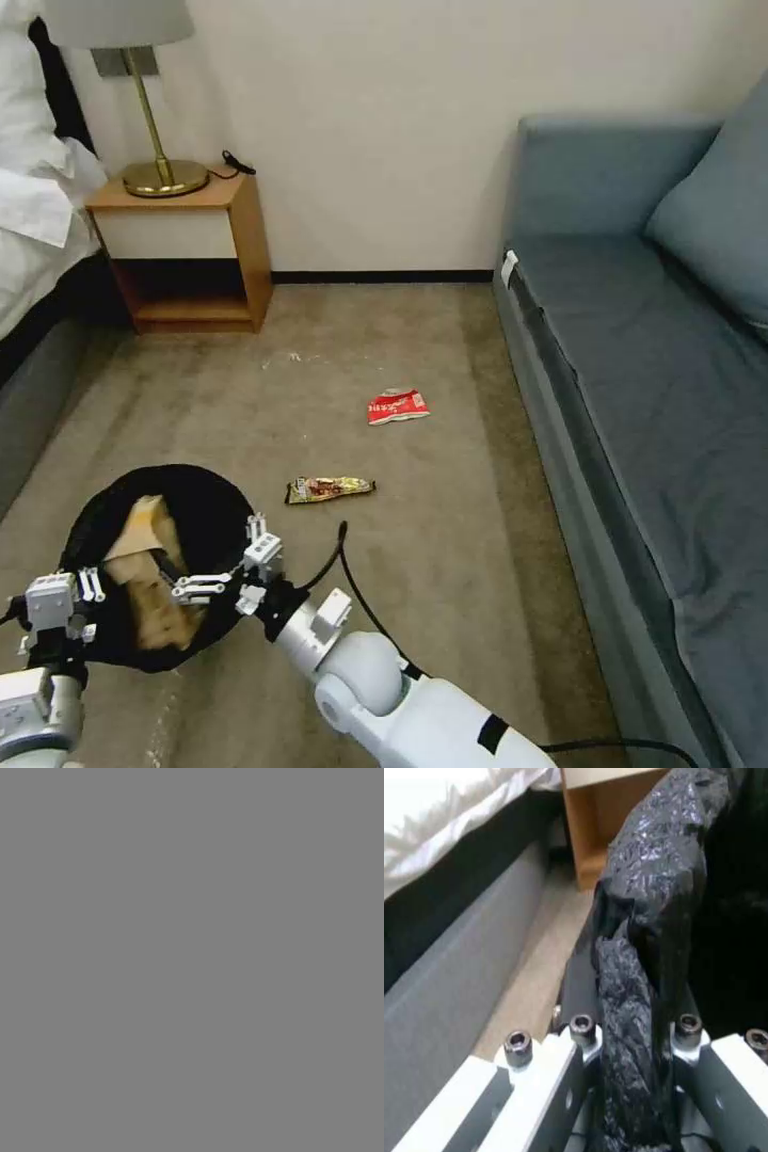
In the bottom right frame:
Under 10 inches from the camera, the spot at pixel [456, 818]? no
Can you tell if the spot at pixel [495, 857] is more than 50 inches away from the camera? no
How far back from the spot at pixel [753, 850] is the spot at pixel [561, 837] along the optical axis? approx. 53.0 inches
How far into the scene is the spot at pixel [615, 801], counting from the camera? approx. 51.3 inches
